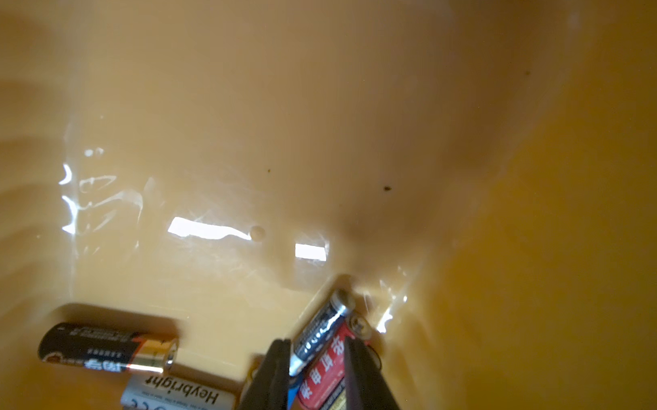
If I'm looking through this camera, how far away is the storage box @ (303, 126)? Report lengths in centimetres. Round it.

9

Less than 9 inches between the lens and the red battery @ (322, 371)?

Yes

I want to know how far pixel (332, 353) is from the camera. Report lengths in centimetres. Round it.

12

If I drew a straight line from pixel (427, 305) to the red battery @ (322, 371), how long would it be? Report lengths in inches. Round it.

2

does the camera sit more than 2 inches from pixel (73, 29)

Yes

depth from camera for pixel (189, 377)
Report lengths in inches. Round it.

5

